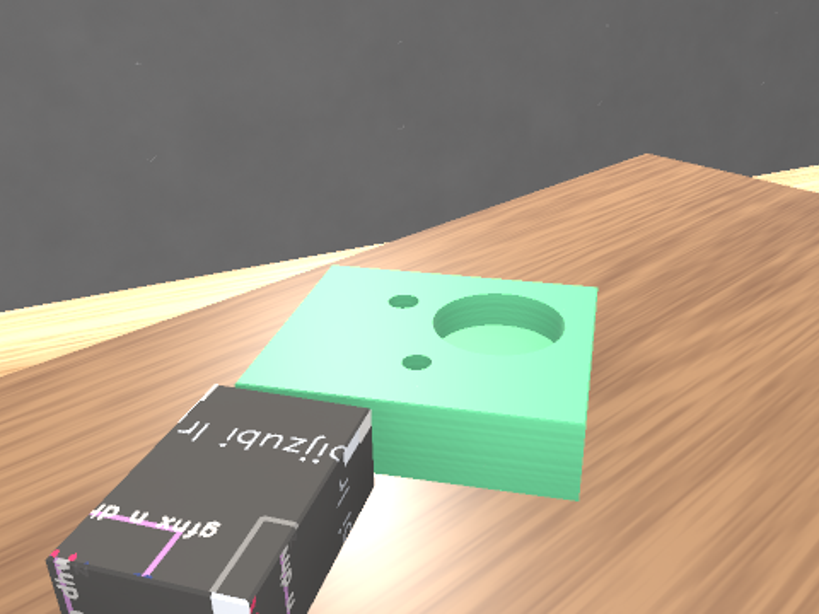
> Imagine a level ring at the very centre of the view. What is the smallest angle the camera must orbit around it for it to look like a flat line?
27°.
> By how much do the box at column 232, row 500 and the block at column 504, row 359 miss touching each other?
0.2in.
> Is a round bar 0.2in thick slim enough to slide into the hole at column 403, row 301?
Yes.
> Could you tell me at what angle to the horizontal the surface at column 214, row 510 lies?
0°.
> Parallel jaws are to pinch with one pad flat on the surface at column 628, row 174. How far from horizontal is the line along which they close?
90°.
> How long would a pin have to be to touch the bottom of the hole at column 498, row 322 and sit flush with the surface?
0.6in.
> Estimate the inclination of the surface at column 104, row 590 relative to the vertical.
0°.
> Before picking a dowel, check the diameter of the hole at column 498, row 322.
1.9in.
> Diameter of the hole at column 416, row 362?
0.4in.
